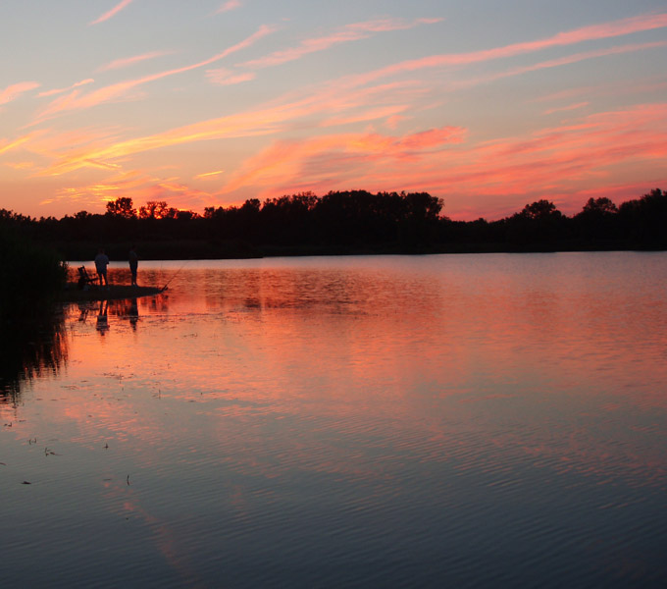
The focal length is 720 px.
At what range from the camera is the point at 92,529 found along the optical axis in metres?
6.55

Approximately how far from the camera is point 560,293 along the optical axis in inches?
1377

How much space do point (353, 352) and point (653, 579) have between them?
1153 cm

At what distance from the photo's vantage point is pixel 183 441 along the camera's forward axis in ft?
30.8

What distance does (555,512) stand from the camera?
6801mm

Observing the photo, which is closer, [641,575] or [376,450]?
[641,575]

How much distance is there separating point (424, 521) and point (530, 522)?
96cm

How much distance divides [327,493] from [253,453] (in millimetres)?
1705

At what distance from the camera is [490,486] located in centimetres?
754

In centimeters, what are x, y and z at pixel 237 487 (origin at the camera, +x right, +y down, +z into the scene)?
(-100, 202, 759)

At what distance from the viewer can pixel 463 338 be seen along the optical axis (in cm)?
1914

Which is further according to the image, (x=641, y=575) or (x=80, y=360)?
(x=80, y=360)

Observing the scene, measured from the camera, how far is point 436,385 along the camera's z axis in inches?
508

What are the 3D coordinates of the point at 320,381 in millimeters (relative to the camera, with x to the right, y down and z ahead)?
(-244, 1601, 13352)

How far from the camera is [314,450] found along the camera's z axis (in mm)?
8938

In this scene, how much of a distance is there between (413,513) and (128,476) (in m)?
3.24

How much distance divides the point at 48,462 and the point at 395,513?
4.27 metres

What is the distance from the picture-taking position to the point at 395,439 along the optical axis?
939 centimetres

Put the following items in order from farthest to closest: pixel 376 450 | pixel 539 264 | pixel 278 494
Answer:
pixel 539 264 > pixel 376 450 > pixel 278 494

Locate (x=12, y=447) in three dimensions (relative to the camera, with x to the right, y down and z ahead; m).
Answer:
(-4.08, 1.94, 9.19)

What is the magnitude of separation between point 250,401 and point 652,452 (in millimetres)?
5970

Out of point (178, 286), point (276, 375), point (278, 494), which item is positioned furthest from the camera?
point (178, 286)

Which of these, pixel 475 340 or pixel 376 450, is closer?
pixel 376 450
